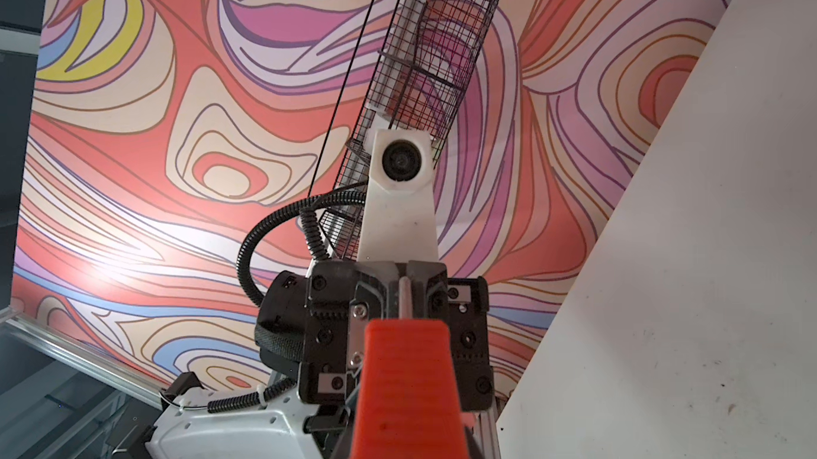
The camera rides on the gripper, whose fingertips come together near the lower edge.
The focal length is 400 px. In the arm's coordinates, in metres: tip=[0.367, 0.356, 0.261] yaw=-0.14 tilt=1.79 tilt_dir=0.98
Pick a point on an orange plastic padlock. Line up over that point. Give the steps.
Orange plastic padlock: pixel (409, 420)
Where the gripper would land: below the image
Offset right in the image ≈ 0.015 m
Offset up in the image ≈ -0.023 m (as if seen from straight overhead; perspective puts the point's pixel above the landing spot)
Image right, in the arm's axes = (cos(yaw), sin(yaw)) = (cos(-0.14), sin(-0.14)) = (0.990, -0.140)
Image up, in the arm's axes = (-sin(yaw), cos(yaw)) = (0.140, 0.990)
Move = offset right × image right + offset up × image up = 0.015 × (0.990, -0.140) + (-0.023) × (0.140, 0.990) = (0.012, -0.025) m
New position = tip + move = (0.367, 0.356) + (0.012, -0.025) = (0.379, 0.331) m
Distance to move = √(0.012² + (-0.025)²) = 0.028 m
Lined up already (within 0.02 m)? 0.028 ≥ 0.02, so no
